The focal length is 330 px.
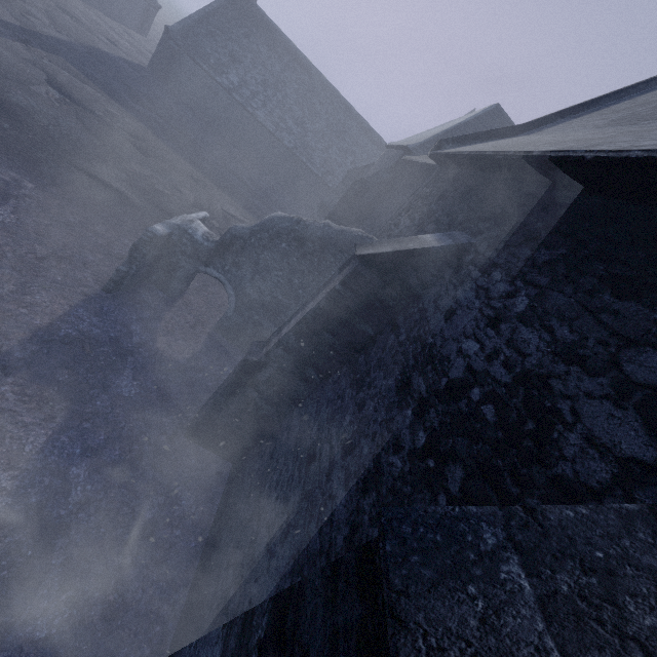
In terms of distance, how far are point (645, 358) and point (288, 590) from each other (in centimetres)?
229

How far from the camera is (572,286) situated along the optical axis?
2.64 metres

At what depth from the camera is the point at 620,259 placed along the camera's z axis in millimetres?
2441

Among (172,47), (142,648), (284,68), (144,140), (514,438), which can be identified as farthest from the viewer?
(284,68)

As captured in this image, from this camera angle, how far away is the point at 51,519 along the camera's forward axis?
4230 millimetres

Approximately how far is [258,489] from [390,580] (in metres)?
4.48

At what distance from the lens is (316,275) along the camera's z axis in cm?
817

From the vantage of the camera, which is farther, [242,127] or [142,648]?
[242,127]

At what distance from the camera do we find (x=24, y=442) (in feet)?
15.0

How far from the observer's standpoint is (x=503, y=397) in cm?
251

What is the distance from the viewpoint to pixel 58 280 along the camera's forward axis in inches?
266

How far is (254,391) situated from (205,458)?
1842 mm

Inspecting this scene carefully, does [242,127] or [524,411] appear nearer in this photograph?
[524,411]

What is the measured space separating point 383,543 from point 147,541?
17.1 ft

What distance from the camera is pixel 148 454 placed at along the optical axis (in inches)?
221

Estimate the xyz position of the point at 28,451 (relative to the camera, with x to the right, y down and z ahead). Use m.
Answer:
(-4.16, 1.70, 4.55)

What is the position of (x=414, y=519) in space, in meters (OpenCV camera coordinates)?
(0.30, 0.66, 1.14)

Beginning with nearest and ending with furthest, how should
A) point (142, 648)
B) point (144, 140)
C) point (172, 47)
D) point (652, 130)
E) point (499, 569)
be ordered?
1. point (499, 569)
2. point (652, 130)
3. point (142, 648)
4. point (144, 140)
5. point (172, 47)

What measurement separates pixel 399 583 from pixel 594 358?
200 centimetres

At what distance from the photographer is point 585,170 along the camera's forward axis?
2.92 metres

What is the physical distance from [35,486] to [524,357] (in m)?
5.99

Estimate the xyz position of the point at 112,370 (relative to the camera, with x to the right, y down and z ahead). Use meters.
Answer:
(-4.10, 0.79, 6.23)

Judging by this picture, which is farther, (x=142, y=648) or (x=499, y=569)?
(x=142, y=648)
